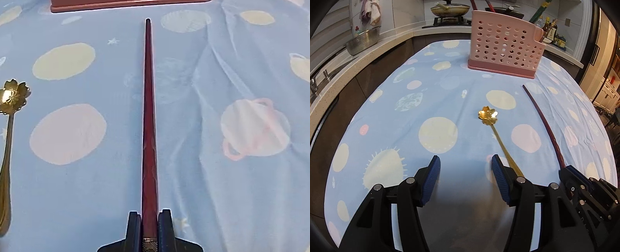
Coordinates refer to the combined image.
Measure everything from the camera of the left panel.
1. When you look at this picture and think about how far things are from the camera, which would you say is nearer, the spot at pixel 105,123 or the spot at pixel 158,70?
the spot at pixel 105,123
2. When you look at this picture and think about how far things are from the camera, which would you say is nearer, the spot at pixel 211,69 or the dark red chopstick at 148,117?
the dark red chopstick at 148,117
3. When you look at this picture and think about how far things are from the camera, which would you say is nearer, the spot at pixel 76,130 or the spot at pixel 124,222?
the spot at pixel 124,222
